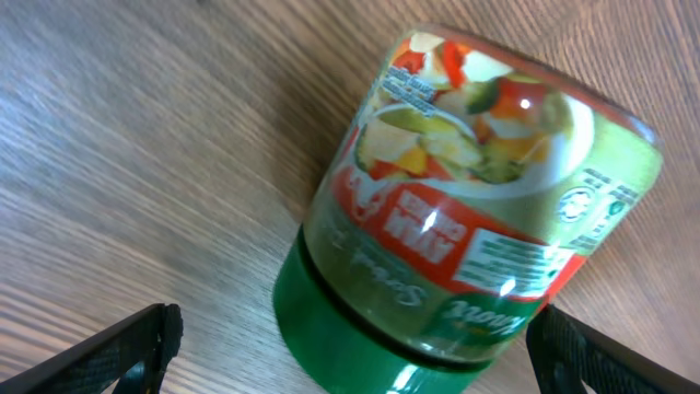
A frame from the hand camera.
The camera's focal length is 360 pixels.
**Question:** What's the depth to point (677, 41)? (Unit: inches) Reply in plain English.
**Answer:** As far as I can tell, point (677, 41) is 5.1 inches from the camera.

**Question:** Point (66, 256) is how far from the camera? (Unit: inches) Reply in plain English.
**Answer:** From the lens, point (66, 256) is about 4.7 inches away.

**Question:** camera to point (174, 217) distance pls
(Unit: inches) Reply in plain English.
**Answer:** The distance between the lens and point (174, 217) is 4.7 inches.

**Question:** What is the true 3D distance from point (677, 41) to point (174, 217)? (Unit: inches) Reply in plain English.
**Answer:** The vector from point (677, 41) to point (174, 217) has a length of 7.5 inches.

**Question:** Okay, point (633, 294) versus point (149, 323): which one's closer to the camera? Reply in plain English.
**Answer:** From the camera's viewpoint, the closer of point (633, 294) and point (149, 323) is point (149, 323).

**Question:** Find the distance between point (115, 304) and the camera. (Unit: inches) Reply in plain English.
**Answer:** From where the picture was taken, point (115, 304) is about 5.2 inches away.

